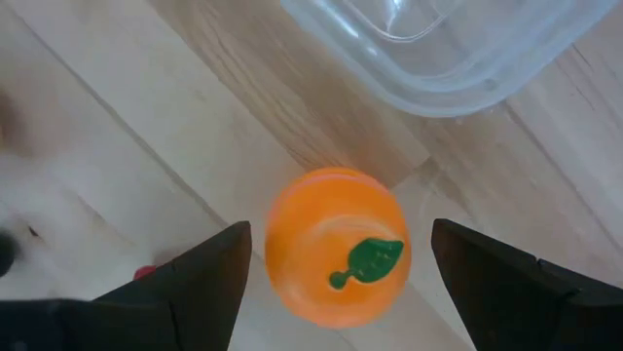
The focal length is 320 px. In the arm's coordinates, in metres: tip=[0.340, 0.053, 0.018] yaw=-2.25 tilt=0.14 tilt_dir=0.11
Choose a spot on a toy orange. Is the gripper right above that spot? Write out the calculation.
Toy orange: pixel (338, 245)
Going straight down, the gripper lands at: (343, 231)
Offset right in the image ≈ -0.002 m
Offset up in the image ≈ 0.001 m
Image right, in the arm's axes = (cos(yaw), sin(yaw)) = (cos(-2.25), sin(-2.25)) = (-0.628, -0.778)
Image up, in the arm's axes = (-sin(yaw), cos(yaw)) = (0.778, -0.628)
Move = offset right × image right + offset up × image up = -0.002 × (-0.628, -0.778) + 0.001 × (0.778, -0.628) = (0.002, 0.001) m
New position = tip + move = (0.340, 0.053) + (0.002, 0.001) = (0.342, 0.054) m
Length of the move = √(0.002² + 0.001²) = 0.002 m
Lined up (within 0.02 m)? 0.002 < 0.02, so yes
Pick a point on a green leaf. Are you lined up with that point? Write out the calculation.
Green leaf: pixel (375, 253)
Going straight down, the gripper lands at: (343, 231)
Offset right in the image ≈ 0.010 m
Offset up in the image ≈ -0.001 m
Image right, in the arm's axes = (cos(yaw), sin(yaw)) = (cos(-2.25), sin(-2.25)) = (-0.628, -0.778)
Image up, in the arm's axes = (-sin(yaw), cos(yaw)) = (0.778, -0.628)
Move = offset right × image right + offset up × image up = 0.010 × (-0.628, -0.778) + (-0.001) × (0.778, -0.628) = (-0.007, -0.007) m
New position = tip + move = (0.340, 0.053) + (-0.007, -0.007) = (0.333, 0.046) m
Length of the move = √((-0.007)² + (-0.007)²) = 0.010 m
Lined up (within 0.02 m)? 0.010 < 0.02, so yes
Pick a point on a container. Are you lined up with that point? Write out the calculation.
Container: pixel (444, 55)
Going straight down, the gripper lands at: (343, 231)
Offset right in the image ≈ 0.036 m
Offset up in the image ≈ 0.060 m
Image right, in the arm's axes = (cos(yaw), sin(yaw)) = (cos(-2.25), sin(-2.25)) = (-0.628, -0.778)
Image up, in the arm's axes = (-sin(yaw), cos(yaw)) = (0.778, -0.628)
Move = offset right × image right + offset up × image up = 0.036 × (-0.628, -0.778) + 0.060 × (0.778, -0.628) = (0.024, -0.066) m
New position = tip + move = (0.340, 0.053) + (0.024, -0.066) = (0.364, -0.013) m
Length of the move = √(0.024² + (-0.066)²) = 0.070 m
Lined up (within 0.02 m)? 0.070 ≥ 0.02, so no
